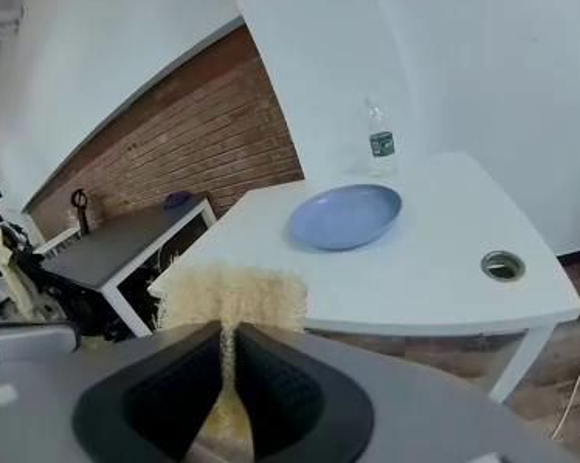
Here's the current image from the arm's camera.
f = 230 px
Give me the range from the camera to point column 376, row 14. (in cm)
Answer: 52.7 centimetres
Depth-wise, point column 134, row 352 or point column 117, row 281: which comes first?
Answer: point column 134, row 352
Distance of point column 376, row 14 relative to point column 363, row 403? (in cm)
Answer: 85.0 centimetres
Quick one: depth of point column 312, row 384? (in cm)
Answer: 6.2 centimetres
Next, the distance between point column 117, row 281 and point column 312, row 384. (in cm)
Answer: 98.6 centimetres
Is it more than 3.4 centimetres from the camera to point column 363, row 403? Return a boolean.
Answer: true
